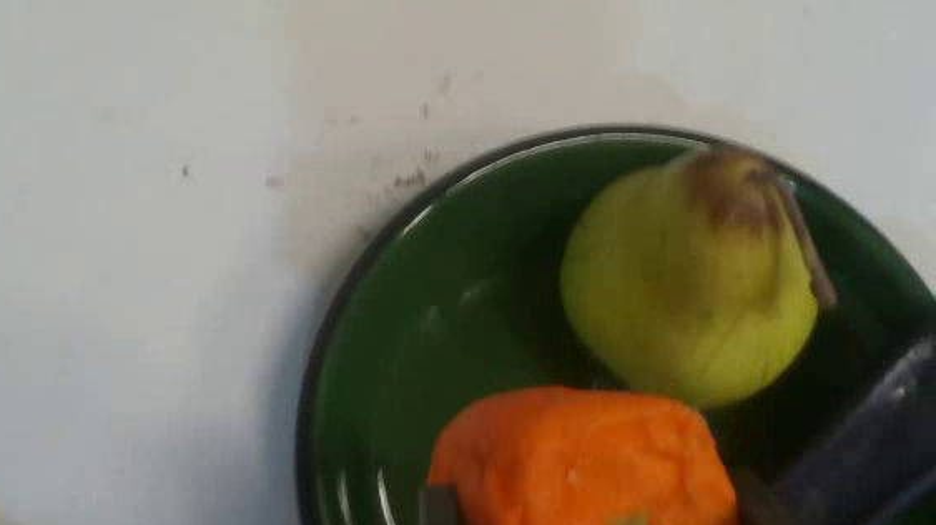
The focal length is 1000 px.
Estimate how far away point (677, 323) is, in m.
0.290
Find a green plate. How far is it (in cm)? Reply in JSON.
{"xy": [388, 392], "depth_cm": 32.7}
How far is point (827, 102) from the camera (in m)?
0.383
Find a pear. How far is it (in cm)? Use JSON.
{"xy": [687, 278], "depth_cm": 28.0}
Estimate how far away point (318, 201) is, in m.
0.346
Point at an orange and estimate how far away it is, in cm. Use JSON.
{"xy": [591, 517], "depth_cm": 16.1}
